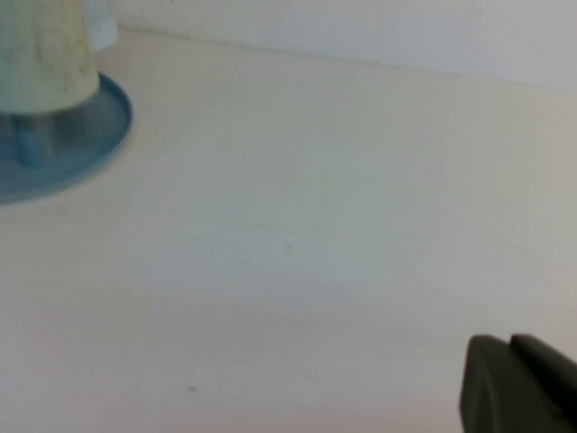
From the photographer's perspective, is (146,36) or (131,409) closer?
(131,409)

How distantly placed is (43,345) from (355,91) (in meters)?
0.34

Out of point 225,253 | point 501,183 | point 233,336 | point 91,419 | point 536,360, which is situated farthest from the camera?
point 501,183

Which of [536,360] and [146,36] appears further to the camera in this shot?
[146,36]

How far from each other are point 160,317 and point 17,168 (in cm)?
15.9

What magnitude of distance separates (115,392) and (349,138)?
27.0 centimetres

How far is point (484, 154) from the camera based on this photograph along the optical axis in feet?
1.46

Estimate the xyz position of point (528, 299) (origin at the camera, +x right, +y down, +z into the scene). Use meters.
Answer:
(0.146, 0.043, 0.332)

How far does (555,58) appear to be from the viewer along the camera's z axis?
0.51 metres

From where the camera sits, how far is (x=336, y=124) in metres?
0.46

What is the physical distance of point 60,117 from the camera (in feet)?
1.30

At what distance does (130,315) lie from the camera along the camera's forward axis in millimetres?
299

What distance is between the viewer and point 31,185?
0.36 meters

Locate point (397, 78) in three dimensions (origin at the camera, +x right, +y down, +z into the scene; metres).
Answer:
(0.106, -0.143, 0.526)

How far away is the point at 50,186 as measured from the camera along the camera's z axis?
0.36 meters

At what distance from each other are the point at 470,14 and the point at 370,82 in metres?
0.10

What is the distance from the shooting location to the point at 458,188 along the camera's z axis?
40.9cm

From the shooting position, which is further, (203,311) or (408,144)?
(408,144)

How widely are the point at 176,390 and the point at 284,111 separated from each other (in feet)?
0.88

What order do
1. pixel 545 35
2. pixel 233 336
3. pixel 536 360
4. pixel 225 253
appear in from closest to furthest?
pixel 536 360
pixel 233 336
pixel 225 253
pixel 545 35

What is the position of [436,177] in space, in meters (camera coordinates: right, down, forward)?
(0.114, -0.039, 0.417)

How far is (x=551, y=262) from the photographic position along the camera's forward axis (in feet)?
1.17

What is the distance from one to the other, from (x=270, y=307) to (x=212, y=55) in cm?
30.1
